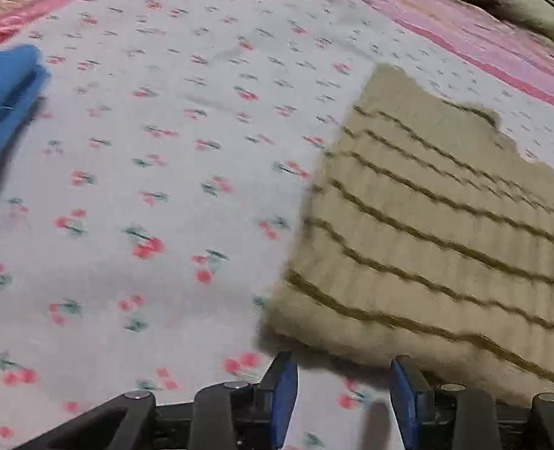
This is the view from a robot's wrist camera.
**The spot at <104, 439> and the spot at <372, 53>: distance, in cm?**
43.4 centimeters

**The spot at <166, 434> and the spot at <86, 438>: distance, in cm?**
2.0 centimeters

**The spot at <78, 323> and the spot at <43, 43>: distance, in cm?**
26.9 centimeters

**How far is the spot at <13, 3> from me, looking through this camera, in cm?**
36.2 centimeters

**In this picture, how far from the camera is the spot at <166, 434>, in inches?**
3.6 inches

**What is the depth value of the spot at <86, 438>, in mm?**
78 millimeters

